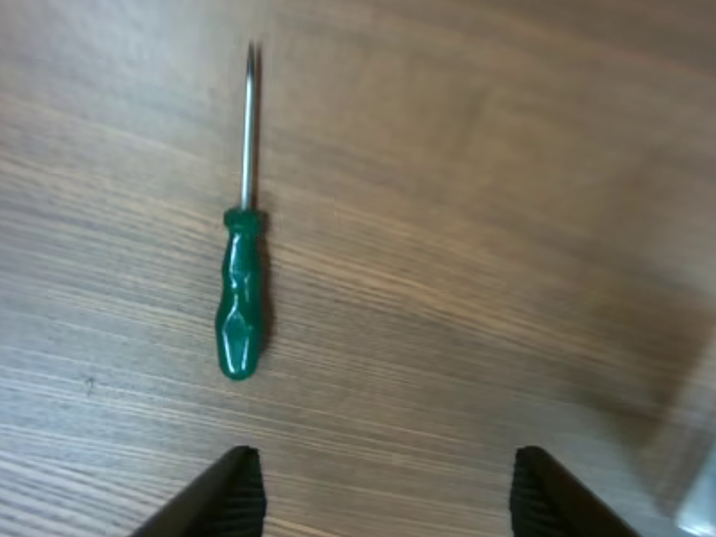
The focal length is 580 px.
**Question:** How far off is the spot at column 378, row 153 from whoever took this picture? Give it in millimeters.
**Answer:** 244 mm

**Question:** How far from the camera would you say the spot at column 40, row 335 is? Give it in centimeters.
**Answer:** 26.0 cm

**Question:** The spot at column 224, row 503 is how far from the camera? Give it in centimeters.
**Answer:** 7.6 cm

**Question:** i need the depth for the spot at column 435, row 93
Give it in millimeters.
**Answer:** 239 mm

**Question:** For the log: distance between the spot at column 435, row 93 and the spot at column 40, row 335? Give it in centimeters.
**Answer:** 19.9 cm

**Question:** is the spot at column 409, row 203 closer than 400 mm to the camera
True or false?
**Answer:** True

